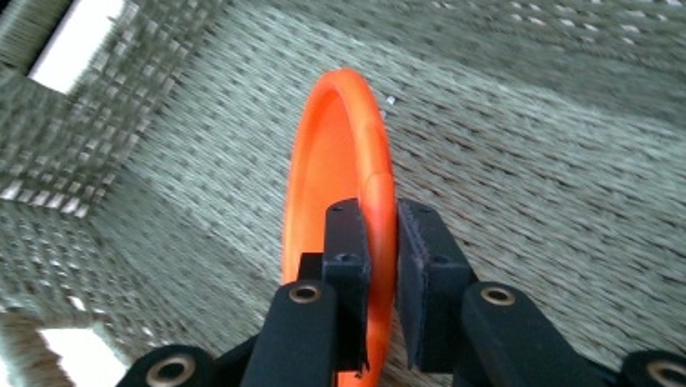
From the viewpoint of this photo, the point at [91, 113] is 28.8 centimeters away.
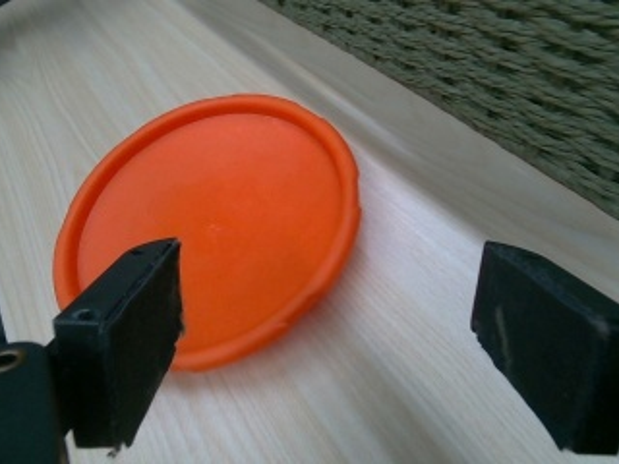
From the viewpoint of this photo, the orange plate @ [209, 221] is 20.9 centimeters away.
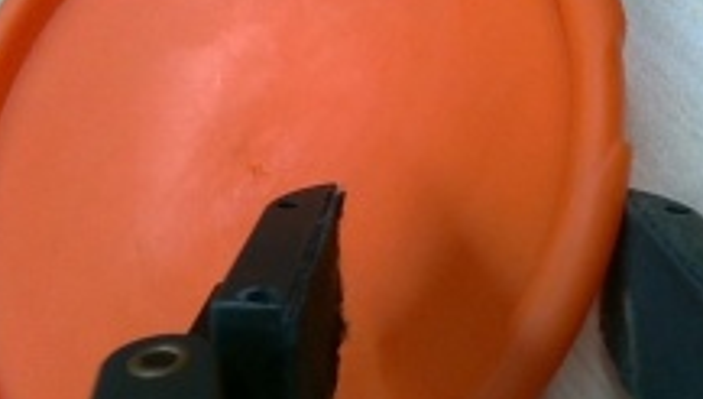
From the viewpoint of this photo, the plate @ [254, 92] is 14.6 centimeters away.
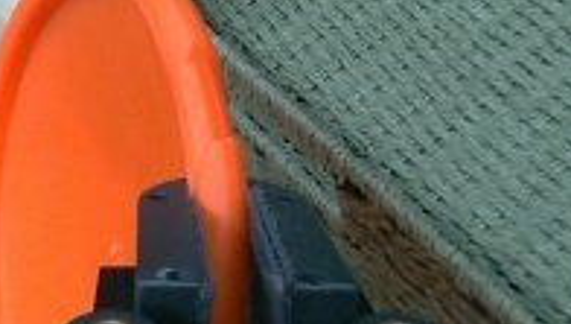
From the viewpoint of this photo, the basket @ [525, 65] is 37.2 centimeters away.
